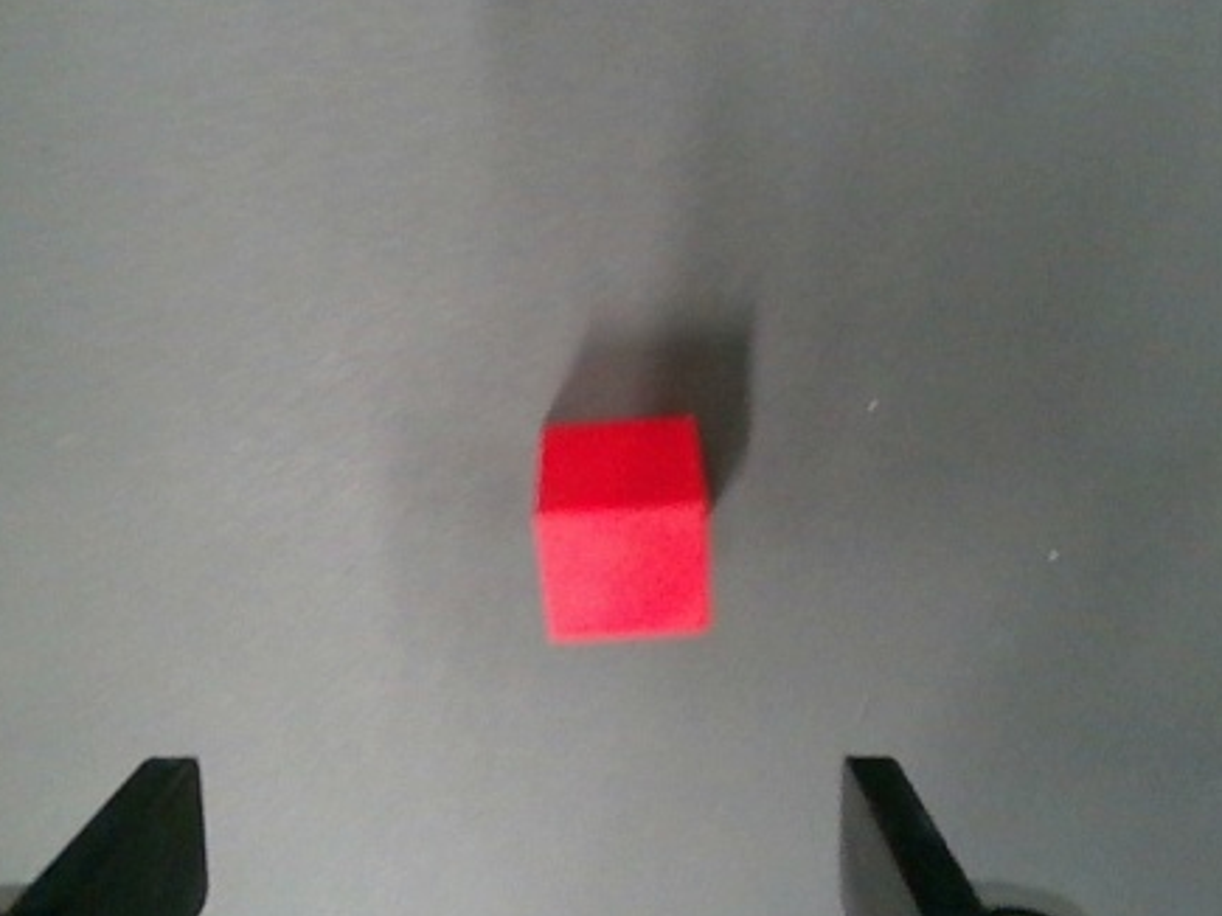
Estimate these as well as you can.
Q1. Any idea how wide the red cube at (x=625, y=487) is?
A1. 3.6 cm wide.

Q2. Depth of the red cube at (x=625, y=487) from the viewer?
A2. Around 23.2 cm.

